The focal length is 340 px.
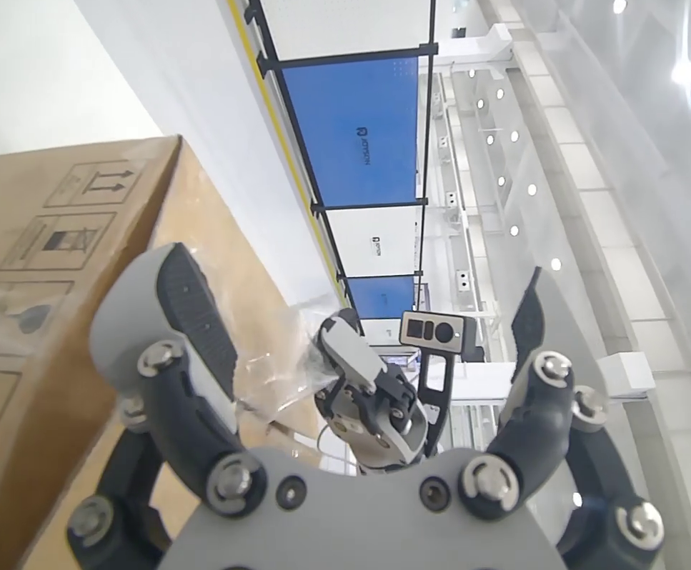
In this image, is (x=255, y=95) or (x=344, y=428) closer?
(x=344, y=428)

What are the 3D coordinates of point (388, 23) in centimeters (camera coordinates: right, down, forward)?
(24.9, -155.9, 186.2)

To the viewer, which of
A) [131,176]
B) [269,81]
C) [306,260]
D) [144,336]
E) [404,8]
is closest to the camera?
[144,336]

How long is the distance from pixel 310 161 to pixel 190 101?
1.508 m

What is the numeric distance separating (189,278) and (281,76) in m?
2.579

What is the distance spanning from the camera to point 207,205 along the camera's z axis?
8.13 inches

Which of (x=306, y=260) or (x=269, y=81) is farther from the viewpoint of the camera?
(x=306, y=260)

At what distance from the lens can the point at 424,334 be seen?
1.037 feet

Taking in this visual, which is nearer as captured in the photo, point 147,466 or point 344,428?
point 147,466

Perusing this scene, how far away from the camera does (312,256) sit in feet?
11.192

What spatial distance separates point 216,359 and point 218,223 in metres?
0.147

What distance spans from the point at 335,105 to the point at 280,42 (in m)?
0.546

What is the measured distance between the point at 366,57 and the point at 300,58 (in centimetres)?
43.1

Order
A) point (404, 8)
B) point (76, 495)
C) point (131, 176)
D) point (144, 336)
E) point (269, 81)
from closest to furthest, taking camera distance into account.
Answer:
point (144, 336) < point (76, 495) < point (131, 176) < point (404, 8) < point (269, 81)

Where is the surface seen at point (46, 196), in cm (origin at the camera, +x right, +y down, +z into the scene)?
(-15.5, -4.5, 17.3)

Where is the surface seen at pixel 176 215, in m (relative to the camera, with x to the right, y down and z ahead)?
(-0.088, -0.036, 0.179)

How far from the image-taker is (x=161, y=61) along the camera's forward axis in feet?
4.077

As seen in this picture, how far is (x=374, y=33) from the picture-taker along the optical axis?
1.918 metres

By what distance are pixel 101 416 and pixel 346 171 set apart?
117.90 inches

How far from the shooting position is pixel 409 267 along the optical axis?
420.3cm

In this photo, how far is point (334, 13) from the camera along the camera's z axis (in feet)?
6.041

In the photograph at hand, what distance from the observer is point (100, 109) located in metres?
0.312

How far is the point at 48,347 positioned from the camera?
126 millimetres
